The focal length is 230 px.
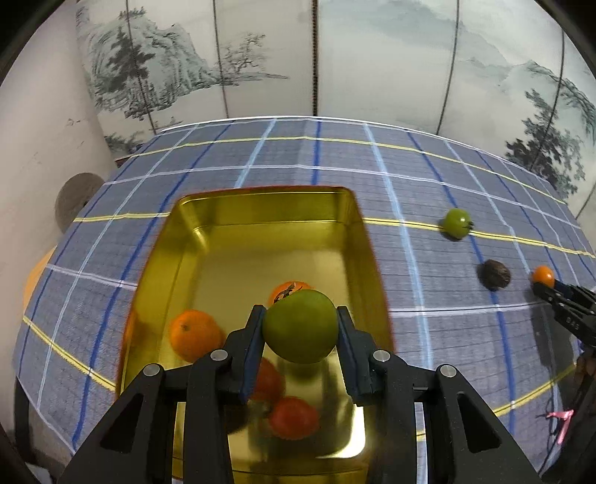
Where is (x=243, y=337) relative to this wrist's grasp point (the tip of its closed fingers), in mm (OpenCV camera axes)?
(-22, 0, -43)

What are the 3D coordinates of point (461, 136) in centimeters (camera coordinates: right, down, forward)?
(65.9, -46.9, 66.0)

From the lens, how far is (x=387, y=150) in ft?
1.199

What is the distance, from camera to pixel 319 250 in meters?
0.224

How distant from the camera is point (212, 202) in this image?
216mm

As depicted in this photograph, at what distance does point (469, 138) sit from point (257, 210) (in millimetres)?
944

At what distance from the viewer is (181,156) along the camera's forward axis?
375 millimetres

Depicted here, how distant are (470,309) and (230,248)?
0.253 m

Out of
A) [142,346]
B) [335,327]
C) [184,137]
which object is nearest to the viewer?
[335,327]

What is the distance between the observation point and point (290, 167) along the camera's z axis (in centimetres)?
32.2

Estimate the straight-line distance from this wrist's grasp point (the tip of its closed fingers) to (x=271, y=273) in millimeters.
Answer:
83

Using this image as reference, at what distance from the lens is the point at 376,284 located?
0.151m

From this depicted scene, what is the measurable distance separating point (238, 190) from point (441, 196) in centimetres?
28.0

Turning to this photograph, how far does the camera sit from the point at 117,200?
0.304 meters

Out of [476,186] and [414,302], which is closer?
[414,302]

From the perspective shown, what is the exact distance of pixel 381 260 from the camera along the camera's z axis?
217 mm

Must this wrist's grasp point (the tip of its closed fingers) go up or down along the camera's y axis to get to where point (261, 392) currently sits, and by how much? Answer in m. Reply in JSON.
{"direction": "down", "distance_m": 0.054}

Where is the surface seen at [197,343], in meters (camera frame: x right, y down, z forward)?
(-0.070, 0.064, 0.139)

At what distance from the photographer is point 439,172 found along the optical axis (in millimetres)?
327

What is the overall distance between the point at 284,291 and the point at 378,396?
0.108 meters

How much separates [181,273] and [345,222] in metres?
0.175

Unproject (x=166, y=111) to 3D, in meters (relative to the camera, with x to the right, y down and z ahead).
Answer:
(-0.720, -0.771, 0.922)

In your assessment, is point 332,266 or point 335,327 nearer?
point 335,327

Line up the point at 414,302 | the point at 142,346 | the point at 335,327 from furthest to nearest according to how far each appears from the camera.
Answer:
the point at 414,302, the point at 142,346, the point at 335,327

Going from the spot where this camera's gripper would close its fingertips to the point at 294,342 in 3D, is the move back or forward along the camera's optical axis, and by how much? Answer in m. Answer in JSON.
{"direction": "back", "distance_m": 0.036}
